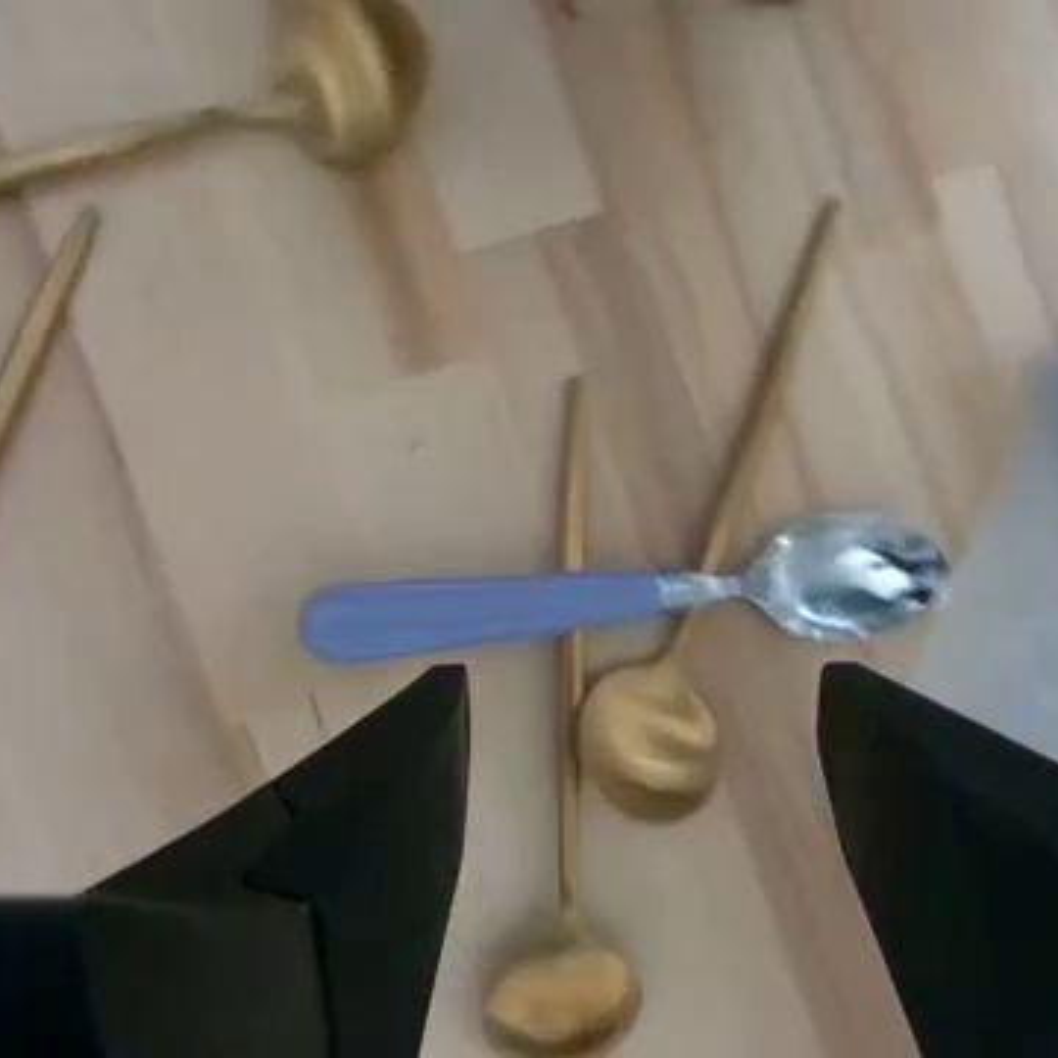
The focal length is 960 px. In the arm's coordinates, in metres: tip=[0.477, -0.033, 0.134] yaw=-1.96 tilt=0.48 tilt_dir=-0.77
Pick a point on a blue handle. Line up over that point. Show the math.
Blue handle: at (606, 601)
Spot straight below the gripper: (510, 647)
Offset right in the picture ≈ 0.022 m
Offset up in the picture ≈ 0.011 m
Picture right, in the arm's axes = (cos(yaw), sin(yaw)) = (cos(-1.96), sin(-1.96)) = (-0.379, -0.925)
Picture up, in the arm's axes = (-sin(yaw), cos(yaw)) = (0.925, -0.379)
Move = offset right * picture right + offset up * picture up = 0.022 * (-0.379, -0.925) + 0.011 * (0.925, -0.379) = (0.002, -0.025) m
New position = tip + move = (0.477, -0.033) + (0.002, -0.025) = (0.479, -0.058) m
Distance to move = sqrt(0.002^2 + (-0.025)^2) = 0.025 m
Lined up already (within 0.02 m)? 0.025 >= 0.02, so no
